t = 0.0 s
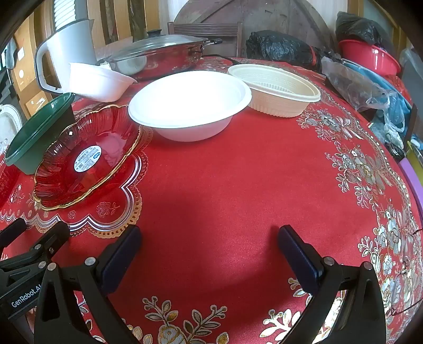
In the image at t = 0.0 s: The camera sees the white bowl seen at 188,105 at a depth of 196 mm.
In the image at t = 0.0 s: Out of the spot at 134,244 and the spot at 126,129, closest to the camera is the spot at 134,244.
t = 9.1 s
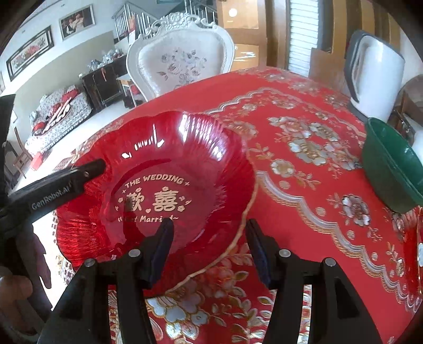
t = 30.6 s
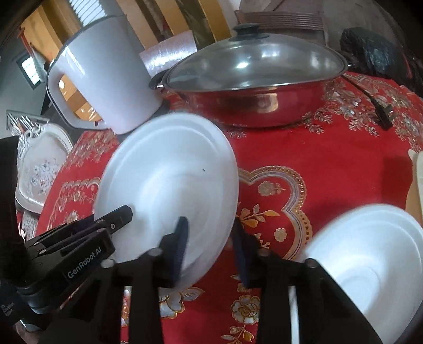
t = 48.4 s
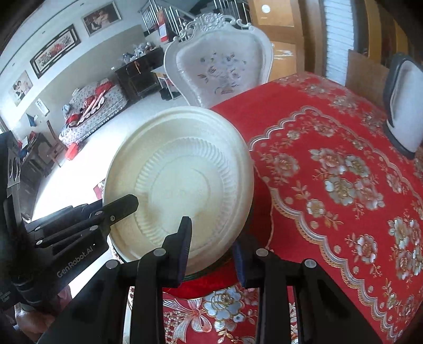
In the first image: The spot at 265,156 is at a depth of 158 mm.
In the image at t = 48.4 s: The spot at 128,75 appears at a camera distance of 2172 mm.
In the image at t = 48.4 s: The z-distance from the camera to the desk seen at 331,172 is 212 mm.
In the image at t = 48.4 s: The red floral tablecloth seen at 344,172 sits 204 mm from the camera.
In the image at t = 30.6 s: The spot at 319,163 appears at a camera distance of 142 mm.
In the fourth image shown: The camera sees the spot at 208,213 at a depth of 146 mm.
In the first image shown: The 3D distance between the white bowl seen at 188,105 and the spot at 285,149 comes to 131 mm.
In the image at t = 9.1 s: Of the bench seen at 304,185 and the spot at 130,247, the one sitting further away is the bench seen at 304,185.
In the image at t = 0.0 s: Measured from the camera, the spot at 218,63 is 376 mm away.
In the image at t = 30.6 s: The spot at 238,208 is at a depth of 148 mm.
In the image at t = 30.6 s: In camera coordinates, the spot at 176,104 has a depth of 306 mm.
